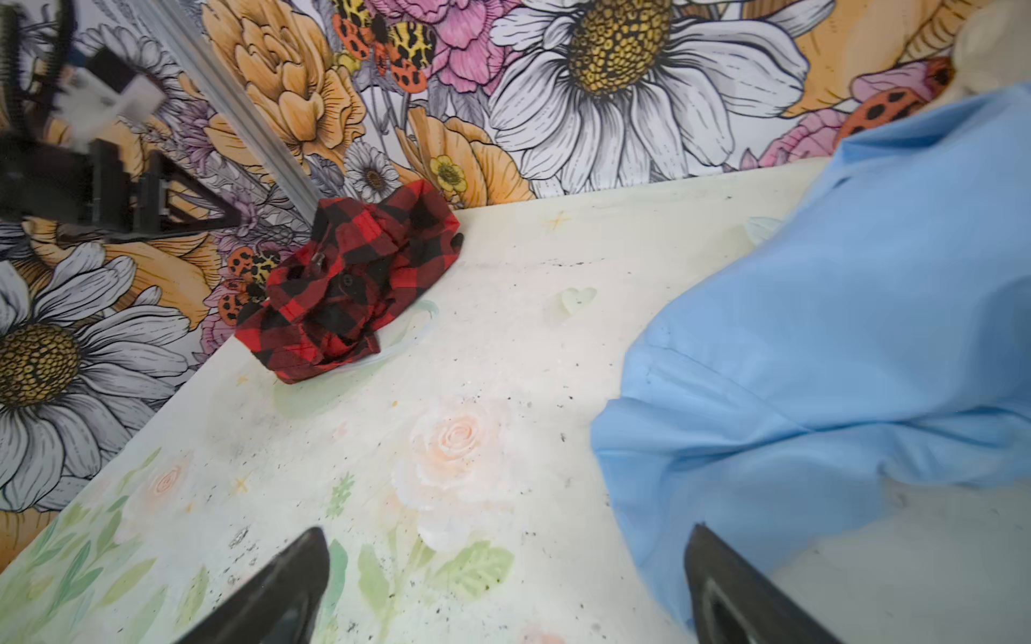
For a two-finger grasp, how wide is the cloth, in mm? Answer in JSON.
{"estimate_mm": 144}
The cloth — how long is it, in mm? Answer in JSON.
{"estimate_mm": 277}
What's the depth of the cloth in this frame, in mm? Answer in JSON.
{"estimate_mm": 394}
